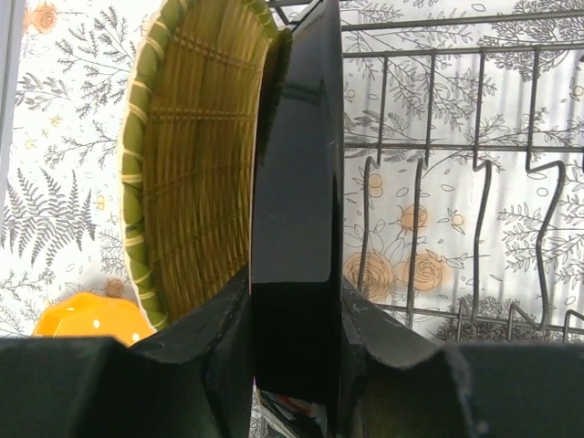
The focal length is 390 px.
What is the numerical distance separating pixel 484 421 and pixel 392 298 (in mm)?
266

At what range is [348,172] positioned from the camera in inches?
11.59

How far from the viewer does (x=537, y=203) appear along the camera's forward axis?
0.837 ft

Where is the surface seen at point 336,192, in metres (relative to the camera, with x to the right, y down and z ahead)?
(0.012, -0.007, 0.103)

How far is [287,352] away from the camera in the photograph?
0.105 meters

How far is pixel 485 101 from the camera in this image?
0.264m

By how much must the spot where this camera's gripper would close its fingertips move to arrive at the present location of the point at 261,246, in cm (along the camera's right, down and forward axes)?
(-0.9, -1.3, -4.3)

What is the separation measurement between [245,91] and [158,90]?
0.309 feet

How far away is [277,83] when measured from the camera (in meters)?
0.111

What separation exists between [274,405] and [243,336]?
32 millimetres

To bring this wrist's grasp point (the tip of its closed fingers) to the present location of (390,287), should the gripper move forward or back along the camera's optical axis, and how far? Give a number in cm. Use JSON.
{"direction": "forward", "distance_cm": 13.7}

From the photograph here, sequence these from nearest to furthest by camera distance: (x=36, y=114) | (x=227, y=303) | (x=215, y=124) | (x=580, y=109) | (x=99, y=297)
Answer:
(x=227, y=303), (x=215, y=124), (x=580, y=109), (x=99, y=297), (x=36, y=114)

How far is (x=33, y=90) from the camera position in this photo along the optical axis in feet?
1.287

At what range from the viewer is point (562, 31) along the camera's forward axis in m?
0.248

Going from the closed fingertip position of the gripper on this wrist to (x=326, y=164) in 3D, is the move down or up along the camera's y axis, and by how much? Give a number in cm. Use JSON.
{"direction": "up", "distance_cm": 3.5}

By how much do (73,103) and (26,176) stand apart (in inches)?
3.66

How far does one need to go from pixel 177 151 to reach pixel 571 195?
24.5 centimetres

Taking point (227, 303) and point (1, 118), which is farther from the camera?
point (1, 118)

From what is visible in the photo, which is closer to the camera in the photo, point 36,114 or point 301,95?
point 301,95

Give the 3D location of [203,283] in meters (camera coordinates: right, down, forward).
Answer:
(-0.042, 0.030, 0.185)

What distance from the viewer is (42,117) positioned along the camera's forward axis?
0.389 meters

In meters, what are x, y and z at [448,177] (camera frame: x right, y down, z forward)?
(0.109, -0.029, 0.272)

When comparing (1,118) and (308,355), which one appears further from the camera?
(1,118)

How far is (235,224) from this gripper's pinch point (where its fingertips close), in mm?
84

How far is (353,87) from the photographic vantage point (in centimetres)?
29.1

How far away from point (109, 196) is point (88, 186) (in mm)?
27

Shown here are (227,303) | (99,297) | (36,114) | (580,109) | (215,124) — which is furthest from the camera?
(36,114)
